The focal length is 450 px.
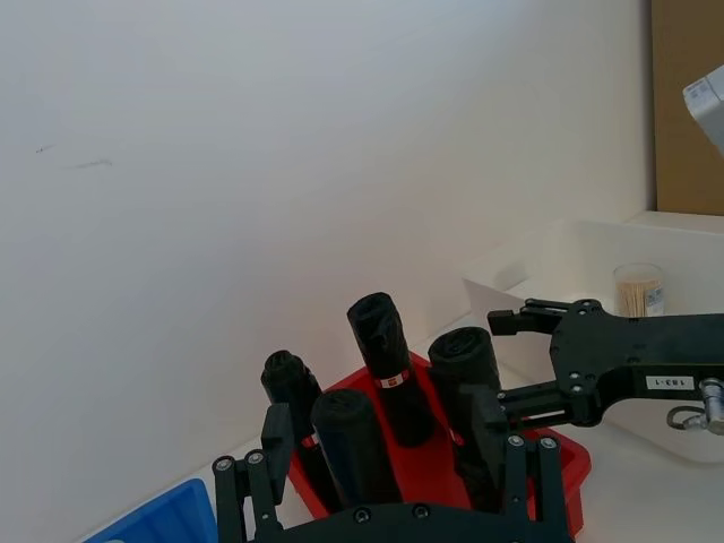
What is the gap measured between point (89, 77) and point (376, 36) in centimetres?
31.1

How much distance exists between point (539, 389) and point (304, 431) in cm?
20.3

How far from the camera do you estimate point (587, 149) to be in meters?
0.745

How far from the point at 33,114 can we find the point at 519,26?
604mm

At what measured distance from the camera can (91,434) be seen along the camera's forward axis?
456mm

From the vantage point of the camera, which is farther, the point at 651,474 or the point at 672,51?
the point at 672,51

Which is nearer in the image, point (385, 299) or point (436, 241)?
point (385, 299)

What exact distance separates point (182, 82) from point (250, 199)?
0.134 metres

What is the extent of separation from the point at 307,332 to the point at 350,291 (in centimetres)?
7.5

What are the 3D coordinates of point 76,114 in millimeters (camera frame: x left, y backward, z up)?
(265, -407, 139)

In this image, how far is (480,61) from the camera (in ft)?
1.995

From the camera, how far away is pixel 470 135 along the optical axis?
622 mm

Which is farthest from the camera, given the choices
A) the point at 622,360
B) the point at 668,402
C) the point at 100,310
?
the point at 100,310

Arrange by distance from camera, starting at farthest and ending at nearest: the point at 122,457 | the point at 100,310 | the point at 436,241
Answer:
the point at 436,241 > the point at 122,457 > the point at 100,310

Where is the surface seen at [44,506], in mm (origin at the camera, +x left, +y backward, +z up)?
(323, -446, -243)

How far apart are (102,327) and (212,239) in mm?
139

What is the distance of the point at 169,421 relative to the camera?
494mm

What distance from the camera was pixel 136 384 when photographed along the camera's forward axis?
469mm

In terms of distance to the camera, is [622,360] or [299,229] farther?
[299,229]

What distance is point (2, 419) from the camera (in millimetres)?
416

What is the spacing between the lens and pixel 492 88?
0.627m

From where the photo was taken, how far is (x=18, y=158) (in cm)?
39.1

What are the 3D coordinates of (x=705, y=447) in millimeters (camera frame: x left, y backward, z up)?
(-264, -341, -141)
